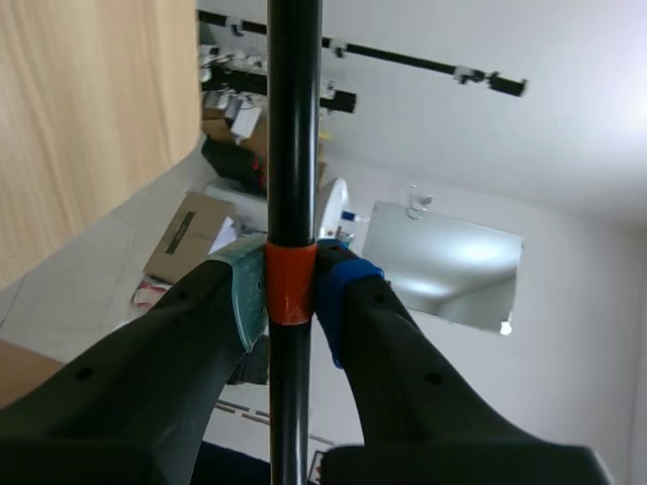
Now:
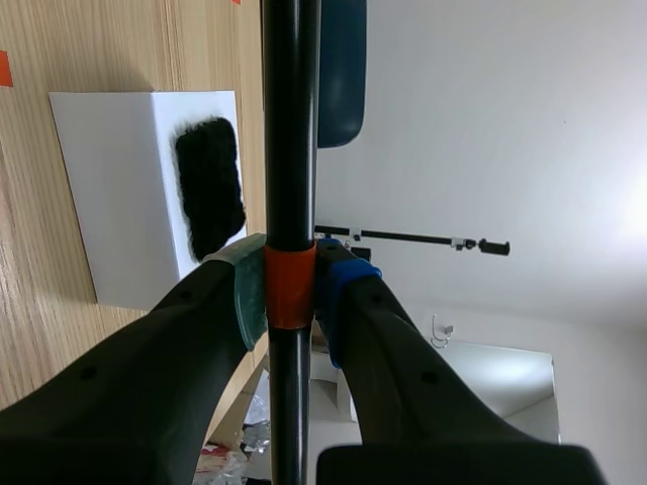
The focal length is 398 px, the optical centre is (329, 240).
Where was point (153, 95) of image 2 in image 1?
out of view
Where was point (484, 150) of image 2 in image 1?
out of view
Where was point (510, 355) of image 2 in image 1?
[482, 235]
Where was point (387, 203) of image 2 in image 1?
[385, 38]
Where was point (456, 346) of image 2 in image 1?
[430, 218]
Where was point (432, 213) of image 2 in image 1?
[435, 59]
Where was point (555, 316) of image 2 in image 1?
[537, 202]
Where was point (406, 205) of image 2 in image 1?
[407, 43]
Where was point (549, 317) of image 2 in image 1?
[530, 203]
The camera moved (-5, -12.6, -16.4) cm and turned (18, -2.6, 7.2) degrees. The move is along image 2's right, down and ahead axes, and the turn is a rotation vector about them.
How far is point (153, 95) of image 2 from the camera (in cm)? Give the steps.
Same point in image 1: out of view, so can't triangulate
Depth ≈ 23.1 cm
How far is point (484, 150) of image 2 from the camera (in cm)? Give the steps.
Same point in image 1: out of view, so can't triangulate
Depth ≈ 144.3 cm
